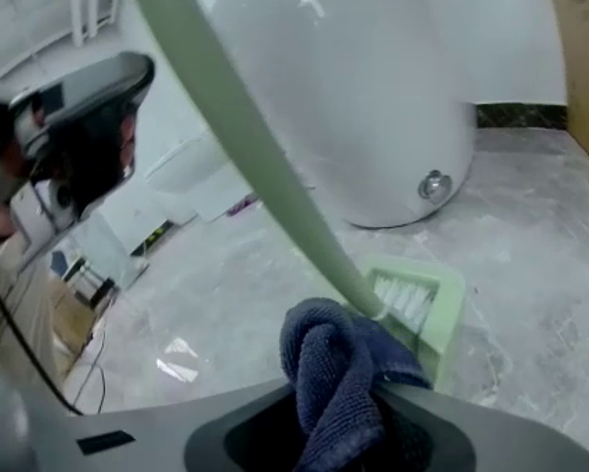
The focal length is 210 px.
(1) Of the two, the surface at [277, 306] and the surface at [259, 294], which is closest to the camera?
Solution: the surface at [277, 306]
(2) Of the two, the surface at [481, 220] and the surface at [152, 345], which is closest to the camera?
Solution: the surface at [481, 220]
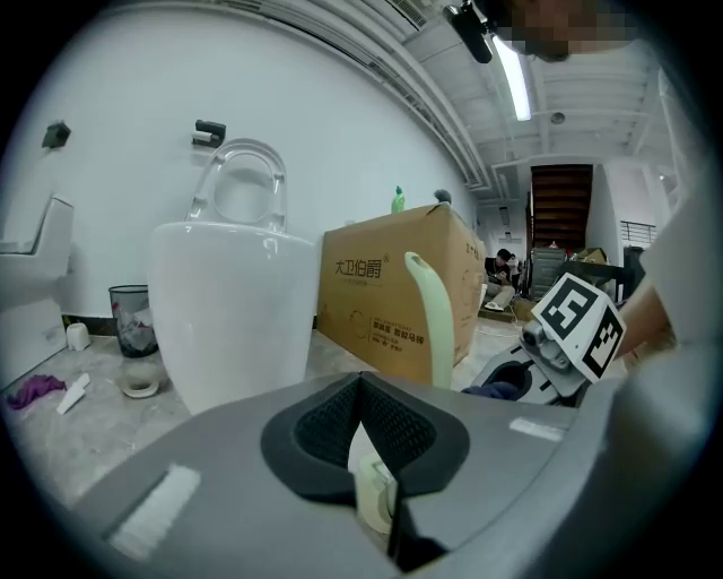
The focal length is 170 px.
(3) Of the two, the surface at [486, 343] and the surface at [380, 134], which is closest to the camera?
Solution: the surface at [486, 343]
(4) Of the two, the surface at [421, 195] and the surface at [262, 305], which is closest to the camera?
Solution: the surface at [262, 305]
